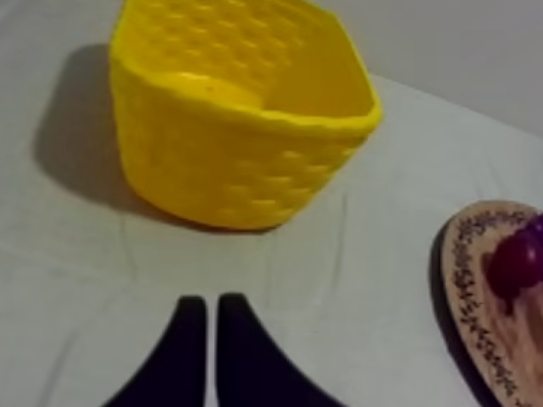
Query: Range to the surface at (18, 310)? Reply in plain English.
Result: It's 301 millimetres away.
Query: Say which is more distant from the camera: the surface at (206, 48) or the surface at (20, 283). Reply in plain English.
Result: The surface at (206, 48) is more distant.
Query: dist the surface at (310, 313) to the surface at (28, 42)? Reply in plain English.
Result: approx 379 millimetres
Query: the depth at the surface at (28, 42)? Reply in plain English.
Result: Its depth is about 507 millimetres.
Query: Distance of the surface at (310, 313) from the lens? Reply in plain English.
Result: Approximately 383 millimetres.
